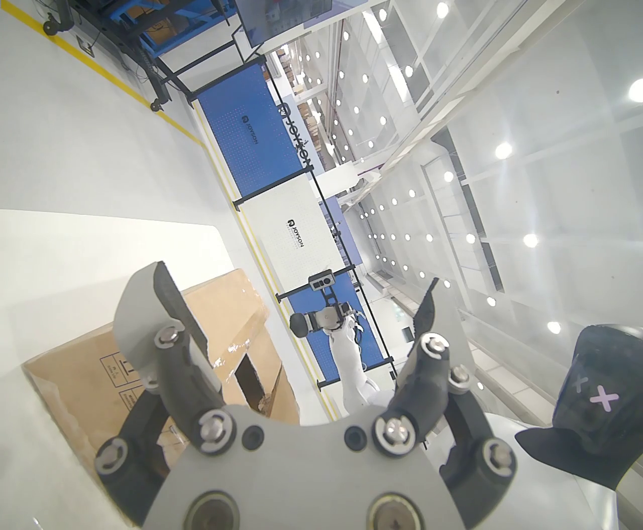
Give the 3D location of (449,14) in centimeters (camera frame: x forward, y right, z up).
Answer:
(326.6, 215.2, 384.6)

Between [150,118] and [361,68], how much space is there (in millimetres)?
5289

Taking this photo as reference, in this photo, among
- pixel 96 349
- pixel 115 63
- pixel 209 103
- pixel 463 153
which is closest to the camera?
pixel 96 349

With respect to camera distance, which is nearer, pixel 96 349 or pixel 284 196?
pixel 96 349

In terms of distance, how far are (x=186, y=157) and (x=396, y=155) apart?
4729 mm

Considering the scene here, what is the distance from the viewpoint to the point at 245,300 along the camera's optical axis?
0.452 meters

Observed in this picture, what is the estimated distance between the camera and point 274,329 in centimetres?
298.7

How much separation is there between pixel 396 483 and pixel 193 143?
10.760ft

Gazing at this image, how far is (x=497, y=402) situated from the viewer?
15.952 feet

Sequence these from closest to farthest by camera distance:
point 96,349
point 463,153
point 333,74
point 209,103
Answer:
1. point 96,349
2. point 209,103
3. point 463,153
4. point 333,74

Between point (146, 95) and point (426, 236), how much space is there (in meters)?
6.458

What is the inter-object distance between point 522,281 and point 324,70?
21.884 feet

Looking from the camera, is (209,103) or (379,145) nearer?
(209,103)

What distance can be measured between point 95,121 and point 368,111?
6.224m

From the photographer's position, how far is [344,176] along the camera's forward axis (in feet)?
19.224

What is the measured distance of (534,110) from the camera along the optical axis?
10.478 ft

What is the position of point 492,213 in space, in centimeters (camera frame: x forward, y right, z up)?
(443.1, 351.7, 106.8)

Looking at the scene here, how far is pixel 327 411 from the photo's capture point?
3540 mm

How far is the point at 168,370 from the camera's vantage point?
0.234ft

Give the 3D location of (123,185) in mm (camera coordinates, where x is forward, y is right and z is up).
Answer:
(1372, -1088, 492)

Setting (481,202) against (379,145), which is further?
(379,145)

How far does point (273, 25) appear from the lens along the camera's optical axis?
6.579ft

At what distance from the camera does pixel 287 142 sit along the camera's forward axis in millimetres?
2972
